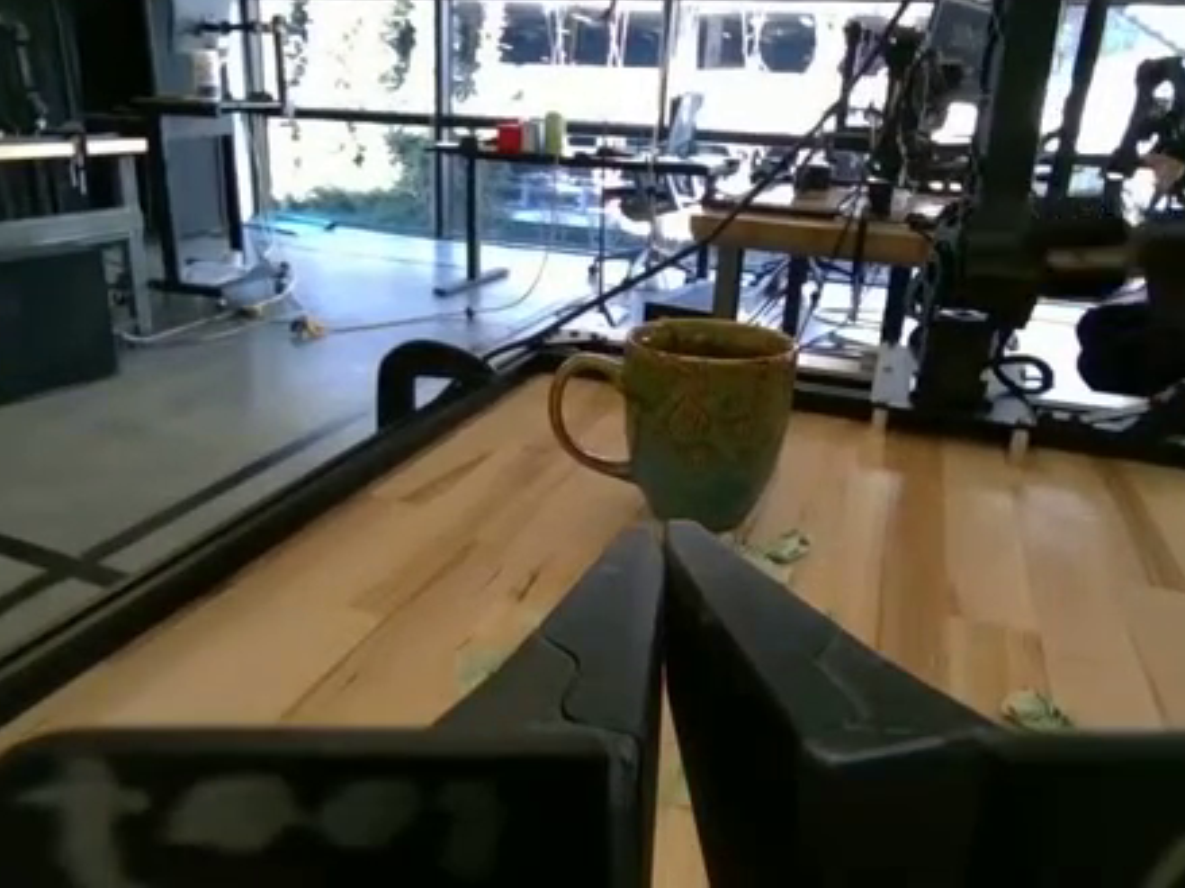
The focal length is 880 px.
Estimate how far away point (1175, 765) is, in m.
0.036
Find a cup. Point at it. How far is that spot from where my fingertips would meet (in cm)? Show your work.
Where the fingertips would meet: pixel (670, 564), depth: about 11.0 cm
Cup: pixel (705, 371), depth: about 49.1 cm
Forward = object depth - fingertip depth = 49.1 - 11.0 = 38.1 cm
Right of the fingertips: about 5.5 cm
Down from the fingertips: about -4.2 cm
Straight-line distance = sqrt(forward^2 + right^2 + down^2) = sqrt(38.1^2 + 5.5^2 + (-4.2)^2) = 38.7 cm
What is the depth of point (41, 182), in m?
3.674
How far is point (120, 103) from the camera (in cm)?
411.1
